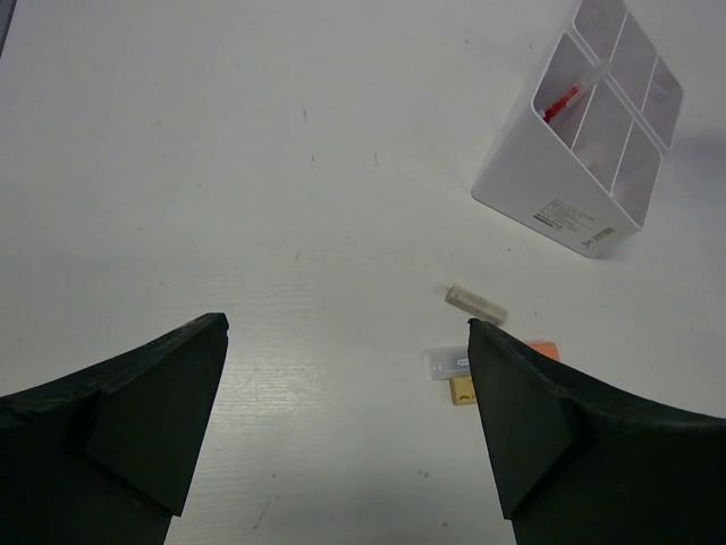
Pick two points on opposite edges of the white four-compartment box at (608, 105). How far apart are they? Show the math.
Real size ≈ 21.2 cm
Endpoints: (543, 233), (645, 35)
Size in pixels = √((645 - 543)² + (233 - 35)²) = 223 px
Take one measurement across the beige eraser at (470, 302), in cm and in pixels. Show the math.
Real size ≈ 5.6 cm
Endpoints: (448, 291), (505, 320)
Size in pixels = √((505 - 448)² + (320 - 291)²) = 64 px
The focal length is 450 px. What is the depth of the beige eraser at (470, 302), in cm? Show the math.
Depth = focal length · real size / size in pixels = 450 · 5.6 / 64 = 39.4 cm
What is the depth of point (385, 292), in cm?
40.4
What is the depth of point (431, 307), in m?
0.41
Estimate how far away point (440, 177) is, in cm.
45.5
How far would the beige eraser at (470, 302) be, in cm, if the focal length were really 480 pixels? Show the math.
Depth = focal length · real size / size in pixels = 480 · 5.6 / 64 = 42.0 cm
